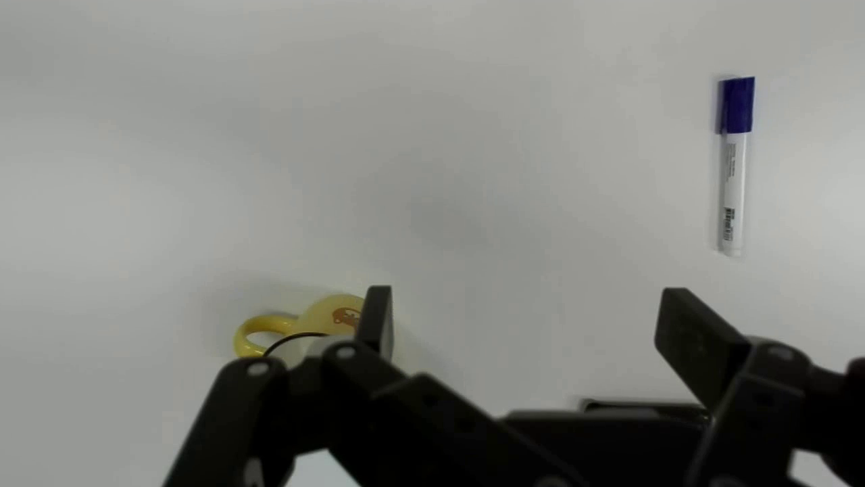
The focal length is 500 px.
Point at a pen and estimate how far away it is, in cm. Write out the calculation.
Location: (734, 170)
Edges: (728, 255), (739, 78)
Apparent size = √((739 − 728)² + (255 − 78)²) = 177 px
Actual size ≈ 13.0 cm
Depth = focal length × actual size / apparent size = 500 × 13.0 / 177 = 36.7 cm
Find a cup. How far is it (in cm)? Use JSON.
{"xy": [320, 316], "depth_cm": 38.6}
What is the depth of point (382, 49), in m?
0.365
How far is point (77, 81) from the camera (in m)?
0.387
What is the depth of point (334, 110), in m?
0.381
